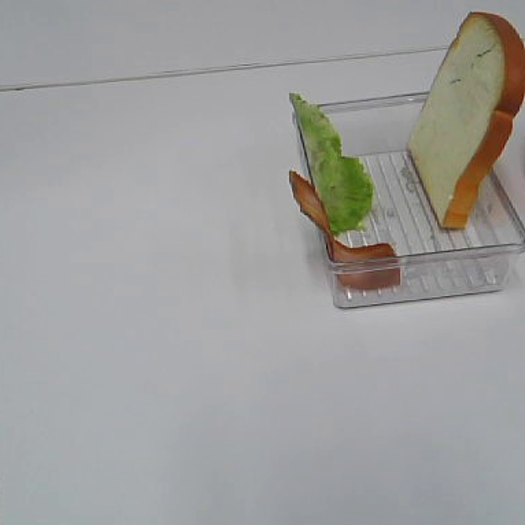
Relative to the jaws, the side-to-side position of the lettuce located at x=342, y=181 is 6.4 cm to the right.
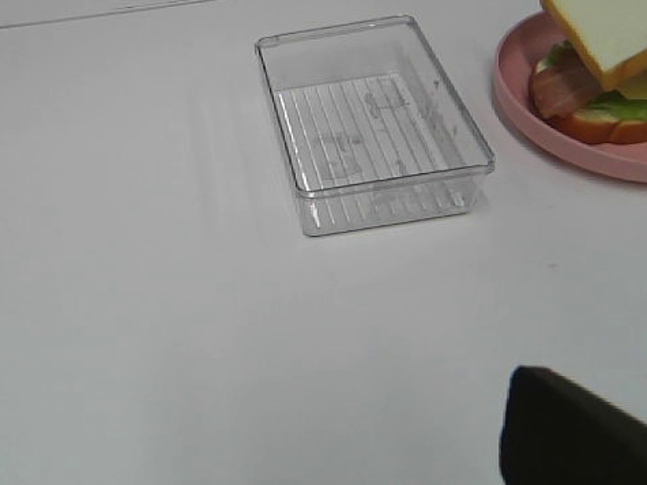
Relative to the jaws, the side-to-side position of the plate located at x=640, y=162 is 28.2 cm to the right.
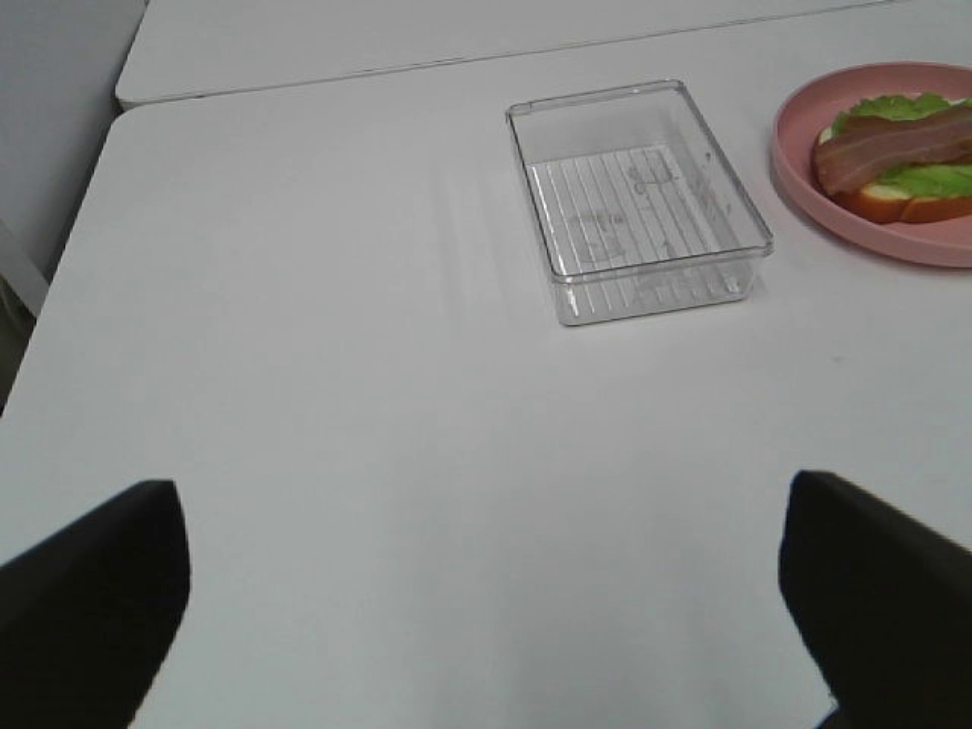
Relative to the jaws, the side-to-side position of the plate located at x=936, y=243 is 28.2 cm to the right.
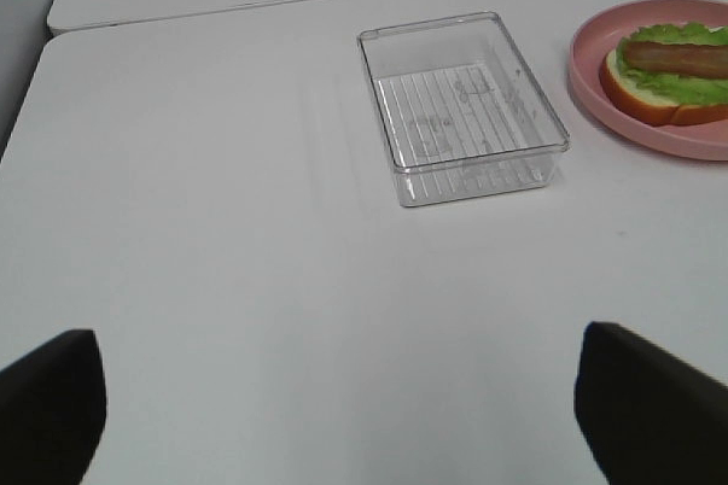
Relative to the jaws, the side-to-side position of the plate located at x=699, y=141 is 28.2 cm to the right.
